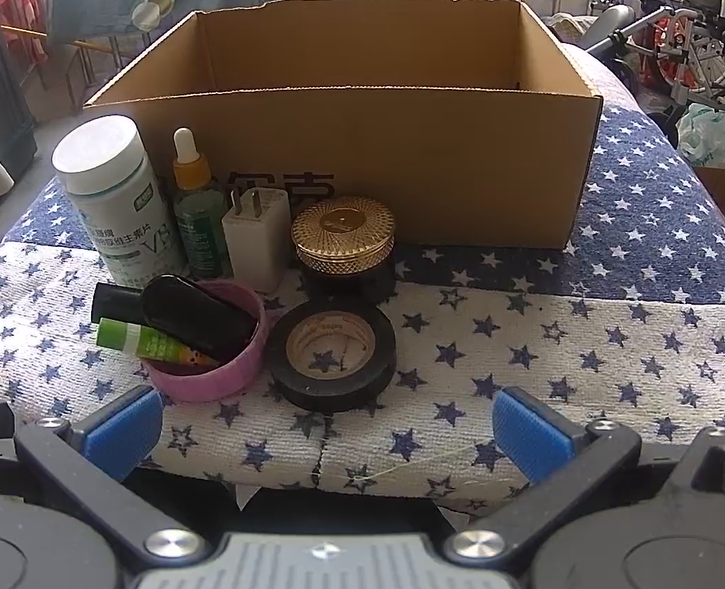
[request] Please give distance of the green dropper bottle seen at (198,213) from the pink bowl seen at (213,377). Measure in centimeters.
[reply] Approximately 10.3 cm.
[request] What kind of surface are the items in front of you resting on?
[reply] They are resting on a blue and white fabric covered in a star pattern.
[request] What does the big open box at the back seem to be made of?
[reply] It seems to be made of brown corrugated cardboard.
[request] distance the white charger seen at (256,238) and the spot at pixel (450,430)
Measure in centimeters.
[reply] Approximately 15.0 cm.
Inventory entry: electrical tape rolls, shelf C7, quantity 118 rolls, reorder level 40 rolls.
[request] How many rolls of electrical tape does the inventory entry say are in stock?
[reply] The entry lists 118 rolls of electrical tape.
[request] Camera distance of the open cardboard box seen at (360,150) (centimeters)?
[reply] Approximately 29.2 cm.
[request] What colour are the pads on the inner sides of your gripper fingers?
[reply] Blue
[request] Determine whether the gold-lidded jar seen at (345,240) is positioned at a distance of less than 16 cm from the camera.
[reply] No.
